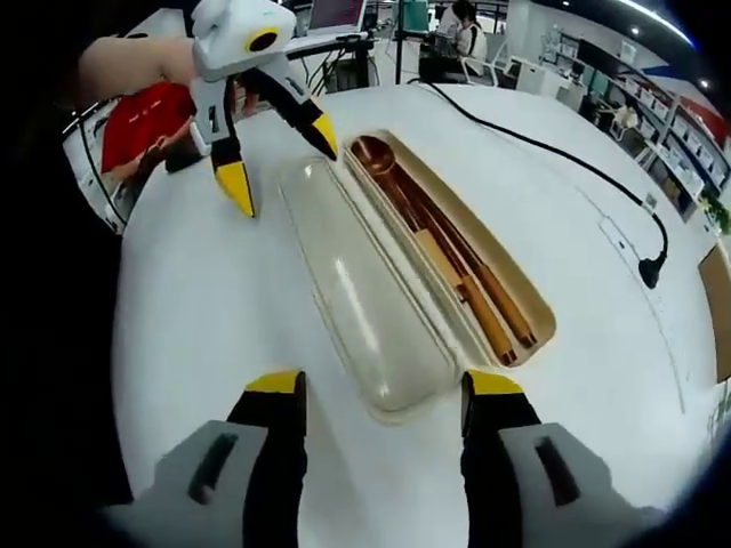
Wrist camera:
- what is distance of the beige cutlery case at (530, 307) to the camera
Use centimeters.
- 12.4 cm.
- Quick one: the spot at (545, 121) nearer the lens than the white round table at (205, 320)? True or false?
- False.
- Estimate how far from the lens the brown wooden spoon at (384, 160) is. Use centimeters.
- 20.3 cm.
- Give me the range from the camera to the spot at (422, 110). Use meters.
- 0.315 m.
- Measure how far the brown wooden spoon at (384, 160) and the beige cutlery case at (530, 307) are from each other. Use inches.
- 6.6 in.
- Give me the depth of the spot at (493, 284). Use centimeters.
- 14.0 cm.
